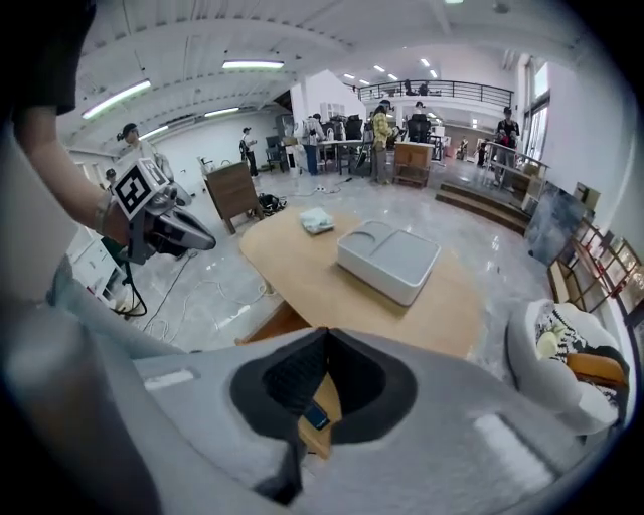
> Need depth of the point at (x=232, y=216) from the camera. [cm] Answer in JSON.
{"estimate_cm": 164.6}
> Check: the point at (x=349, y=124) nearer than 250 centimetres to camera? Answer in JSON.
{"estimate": false}
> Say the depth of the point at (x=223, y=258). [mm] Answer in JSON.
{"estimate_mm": 1384}
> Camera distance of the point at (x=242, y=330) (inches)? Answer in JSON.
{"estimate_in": 31.6}
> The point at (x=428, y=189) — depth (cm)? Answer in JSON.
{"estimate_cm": 238.2}
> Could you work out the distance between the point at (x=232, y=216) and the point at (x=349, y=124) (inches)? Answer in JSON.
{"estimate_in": 148.6}
